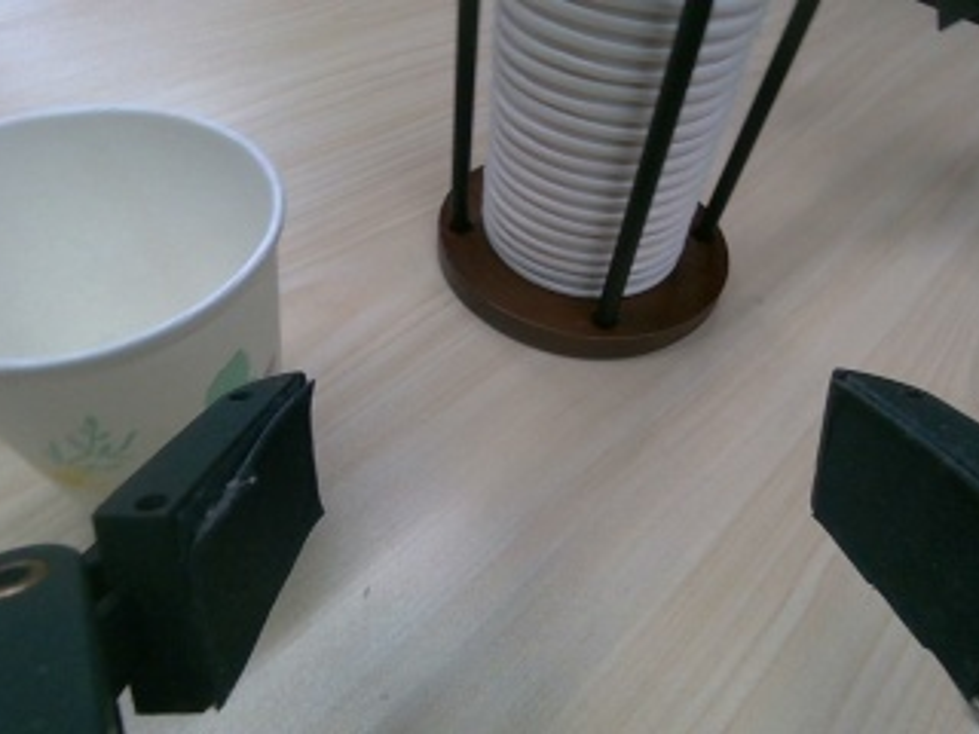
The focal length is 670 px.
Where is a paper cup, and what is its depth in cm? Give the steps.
Pixel: (65, 233)
Edges: (68, 111), (68, 487)
Apparent span = 487 - 111 = 376 px
Real span ~ 7.9 cm
Distance = focal length * real span / apparent span = 670 * 7.9 / 376 = 14.1 cm
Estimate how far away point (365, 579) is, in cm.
16.5
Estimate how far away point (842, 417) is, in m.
0.081
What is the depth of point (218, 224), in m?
0.157
